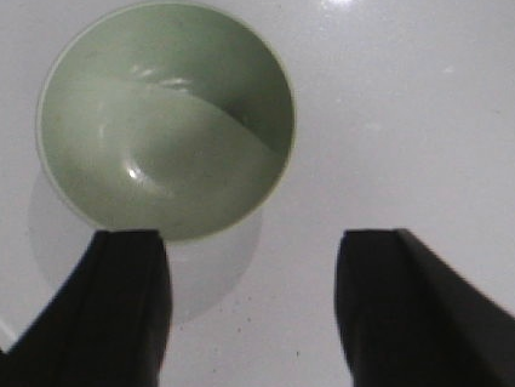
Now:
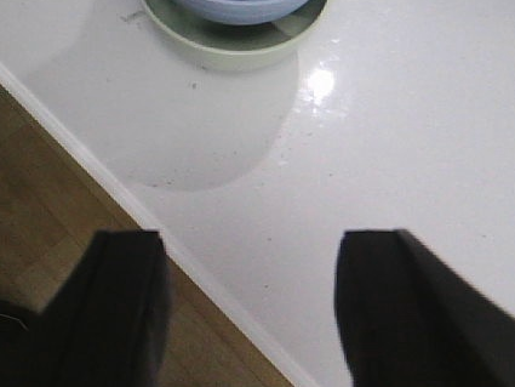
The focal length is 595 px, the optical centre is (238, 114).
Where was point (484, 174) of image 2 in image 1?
hidden
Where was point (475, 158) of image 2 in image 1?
hidden
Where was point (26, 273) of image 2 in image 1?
hidden
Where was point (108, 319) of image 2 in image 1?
on the gripper
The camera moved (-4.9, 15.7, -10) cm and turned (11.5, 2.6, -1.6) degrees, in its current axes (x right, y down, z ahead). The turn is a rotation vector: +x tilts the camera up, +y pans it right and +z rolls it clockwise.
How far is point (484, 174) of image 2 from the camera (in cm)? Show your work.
Same point in image 1: hidden, so can't triangulate
Depth by eye ≈ 40.9 cm
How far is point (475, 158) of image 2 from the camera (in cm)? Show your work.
Same point in image 1: hidden, so can't triangulate
Depth by eye ≈ 41.4 cm
